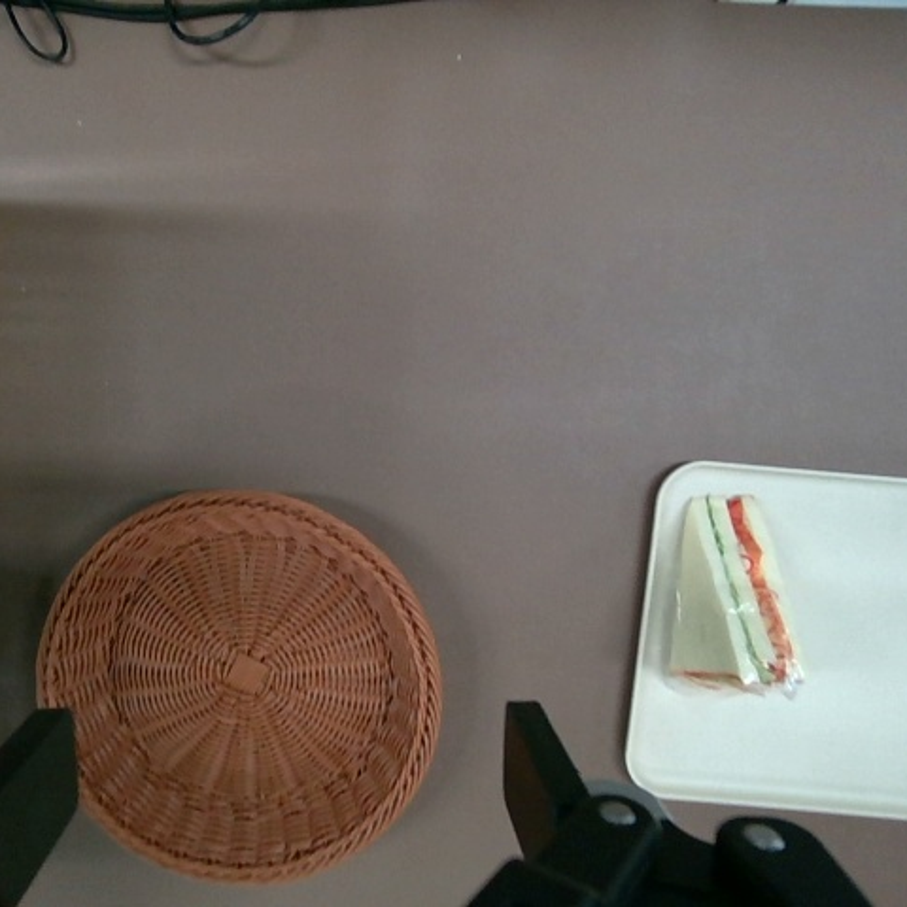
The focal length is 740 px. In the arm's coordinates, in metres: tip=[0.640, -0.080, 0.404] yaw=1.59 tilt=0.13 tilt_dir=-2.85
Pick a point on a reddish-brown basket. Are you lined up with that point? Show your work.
Reddish-brown basket: pixel (240, 683)
Going straight down, the gripper lands at: (394, 508)
Error right in the image ≈ -0.121 m
Error up in the image ≈ -0.135 m
Image right, in the arm's axes = (cos(yaw), sin(yaw)) = (cos(1.59), sin(1.59)) = (-0.019, 1.000)
Image up, in the arm's axes = (-sin(yaw), cos(yaw)) = (-1.000, -0.019)
Move = error right · image right + error up · image up = -0.121 · (-0.019, 1.000) + (-0.135) · (-1.000, -0.019) = (0.137, -0.118) m
Target = tip + move = (0.640, -0.080) + (0.137, -0.118) = (0.777, -0.198) m
Length of the move = √(0.137² + (-0.118)²) = 0.181 m
Lined up (within 0.02 m)? 0.181 ≥ 0.02, so no
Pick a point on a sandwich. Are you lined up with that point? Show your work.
Sandwich: pixel (737, 594)
Going straight down, the gripper lands at: (394, 508)
Error right in the image ≈ 0.241 m
Error up in the image ≈ -0.058 m
Image right, in the arm's axes = (cos(yaw), sin(yaw)) = (cos(1.59), sin(1.59)) = (-0.019, 1.000)
Image up, in the arm's axes = (-sin(yaw), cos(yaw)) = (-1.000, -0.019)
Move = error right · image right + error up · image up = 0.241 · (-0.019, 1.000) + (-0.058) · (-1.000, -0.019) = (0.053, 0.242) m
Target = tip + move = (0.640, -0.080) + (0.053, 0.242) = (0.693, 0.162) m
Length of the move = √(0.053² + 0.242²) = 0.248 m
Lined up (within 0.02 m)? 0.248 ≥ 0.02, so no
